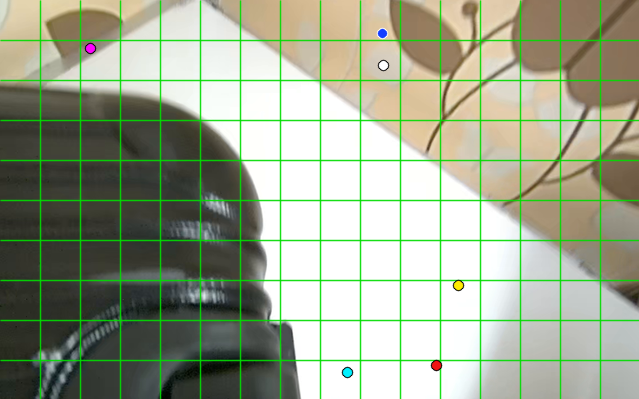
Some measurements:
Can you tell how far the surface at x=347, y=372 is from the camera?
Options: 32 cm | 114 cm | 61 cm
32 cm
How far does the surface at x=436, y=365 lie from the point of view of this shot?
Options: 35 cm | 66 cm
35 cm
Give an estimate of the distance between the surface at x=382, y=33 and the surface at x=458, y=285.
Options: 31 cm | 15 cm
31 cm
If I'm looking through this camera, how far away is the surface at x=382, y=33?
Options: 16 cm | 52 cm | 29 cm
52 cm
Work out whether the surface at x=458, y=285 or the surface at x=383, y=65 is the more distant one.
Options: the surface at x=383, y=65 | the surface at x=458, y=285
the surface at x=383, y=65
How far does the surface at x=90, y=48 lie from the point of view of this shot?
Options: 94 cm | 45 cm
45 cm
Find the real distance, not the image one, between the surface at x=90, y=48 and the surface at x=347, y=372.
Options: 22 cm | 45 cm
45 cm
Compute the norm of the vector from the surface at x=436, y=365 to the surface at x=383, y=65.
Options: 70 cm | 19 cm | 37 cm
37 cm
